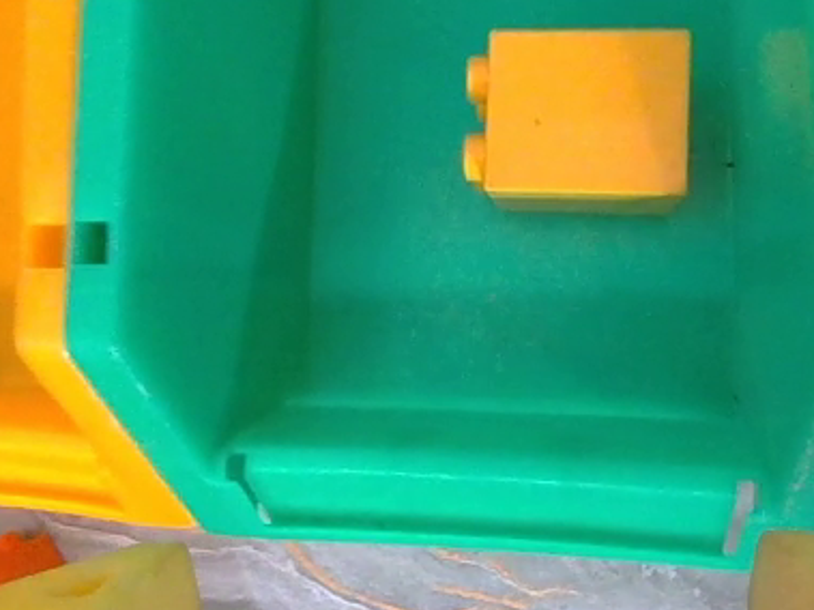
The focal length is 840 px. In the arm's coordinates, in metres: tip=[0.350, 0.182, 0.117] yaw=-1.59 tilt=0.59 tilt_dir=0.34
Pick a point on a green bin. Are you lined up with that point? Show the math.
Green bin: at (379, 175)
Where the gripper would land: (545, 493)
Gap right in the picture ~ -0.043 m
Gap up in the picture ~ 0.067 m
Picture right, in the arm's axes = (cos(yaw), sin(yaw)) = (cos(-1.59), sin(-1.59)) = (-0.019, -1.000)
Picture up, in the arm's axes = (-sin(yaw), cos(yaw)) = (1.000, -0.019)
Move = gap right * picture right + gap up * picture up = -0.043 * (-0.019, -1.000) + 0.067 * (1.000, -0.019) = (0.068, 0.042) m
New position = tip + move = (0.350, 0.182) + (0.068, 0.042) = (0.418, 0.224) m
Distance to move = sqrt(0.068**2 + 0.042**2) = 0.080 m
Lined up (within 0.02 m)? 0.080 >= 0.02, so no
